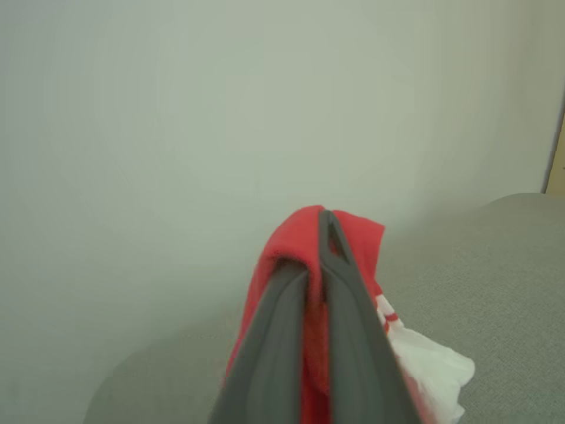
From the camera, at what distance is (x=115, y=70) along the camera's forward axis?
446 millimetres

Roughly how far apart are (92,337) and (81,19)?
0.546m

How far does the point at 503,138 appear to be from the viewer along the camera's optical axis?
0.903 metres

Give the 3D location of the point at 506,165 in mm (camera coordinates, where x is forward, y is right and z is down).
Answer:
(966, 779, -161)

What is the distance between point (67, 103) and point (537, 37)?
114.8 centimetres

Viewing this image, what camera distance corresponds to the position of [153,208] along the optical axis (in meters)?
0.545

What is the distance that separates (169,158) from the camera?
525 mm

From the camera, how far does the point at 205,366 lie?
1.171 ft

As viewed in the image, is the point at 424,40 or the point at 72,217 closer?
the point at 72,217

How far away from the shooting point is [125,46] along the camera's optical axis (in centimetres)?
43.9

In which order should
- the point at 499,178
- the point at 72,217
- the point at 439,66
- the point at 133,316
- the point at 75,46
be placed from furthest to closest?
the point at 499,178, the point at 439,66, the point at 133,316, the point at 72,217, the point at 75,46

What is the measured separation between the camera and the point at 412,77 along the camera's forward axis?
684 mm

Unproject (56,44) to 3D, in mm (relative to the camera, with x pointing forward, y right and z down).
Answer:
(406, -309, -229)

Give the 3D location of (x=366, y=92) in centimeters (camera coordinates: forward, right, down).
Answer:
(64.7, 18.8, -26.8)

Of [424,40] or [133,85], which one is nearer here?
[133,85]

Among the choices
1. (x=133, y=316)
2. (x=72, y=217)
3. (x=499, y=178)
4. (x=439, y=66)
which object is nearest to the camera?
(x=72, y=217)

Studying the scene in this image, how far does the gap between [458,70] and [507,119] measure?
0.962ft

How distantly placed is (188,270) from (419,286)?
0.444 meters

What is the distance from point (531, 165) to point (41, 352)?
1507 millimetres

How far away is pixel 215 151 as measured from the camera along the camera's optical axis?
0.555 meters

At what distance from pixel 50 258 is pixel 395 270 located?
1.861 ft

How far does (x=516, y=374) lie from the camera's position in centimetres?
28.2

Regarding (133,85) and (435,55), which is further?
(435,55)
